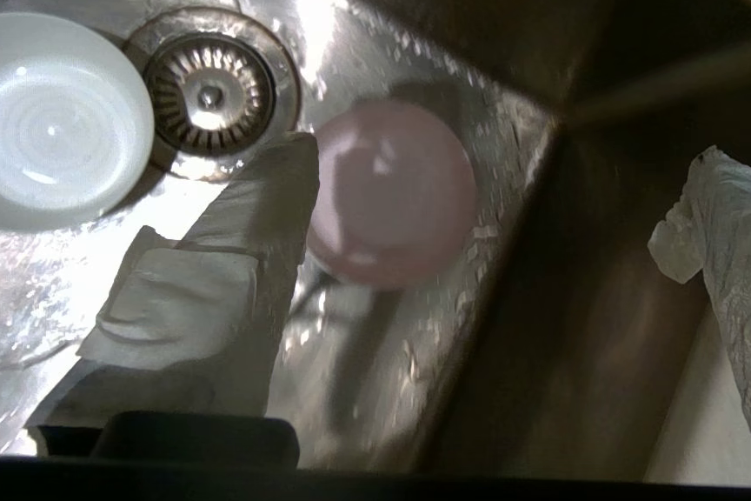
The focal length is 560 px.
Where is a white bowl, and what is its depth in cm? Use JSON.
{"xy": [20, 103], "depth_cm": 33.9}
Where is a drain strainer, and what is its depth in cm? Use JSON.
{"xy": [222, 76], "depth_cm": 38.0}
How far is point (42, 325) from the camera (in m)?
0.34
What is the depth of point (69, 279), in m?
0.35
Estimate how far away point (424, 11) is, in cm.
40.6
